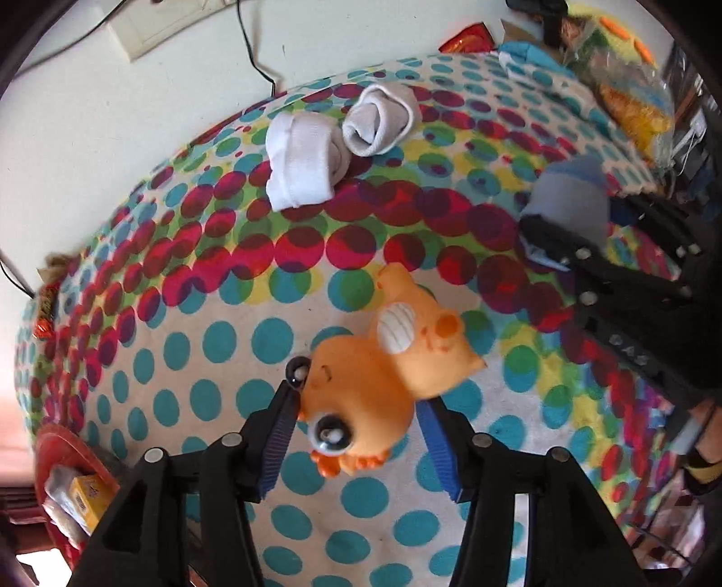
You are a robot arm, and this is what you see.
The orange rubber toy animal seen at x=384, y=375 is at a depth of 98 mm.
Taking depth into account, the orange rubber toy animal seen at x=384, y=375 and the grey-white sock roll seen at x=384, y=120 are 127 mm apart.
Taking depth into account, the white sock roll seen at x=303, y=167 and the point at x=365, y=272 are 64 mm apart.
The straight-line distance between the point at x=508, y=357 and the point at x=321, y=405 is 97 mm.
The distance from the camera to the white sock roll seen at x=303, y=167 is 123 mm.
